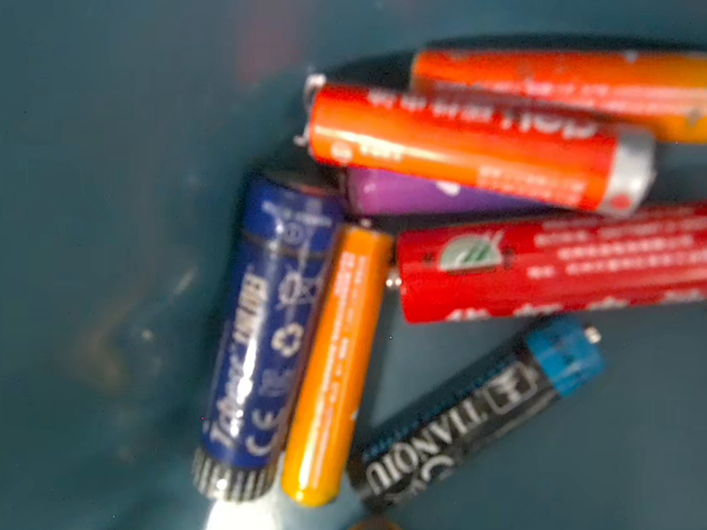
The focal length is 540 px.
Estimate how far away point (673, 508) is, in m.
0.084
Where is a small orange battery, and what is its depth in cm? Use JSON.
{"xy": [697, 94], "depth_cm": 6.4}
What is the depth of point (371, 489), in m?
0.084
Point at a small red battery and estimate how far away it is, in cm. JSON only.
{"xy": [681, 253], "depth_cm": 6.9}
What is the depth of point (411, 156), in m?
0.068
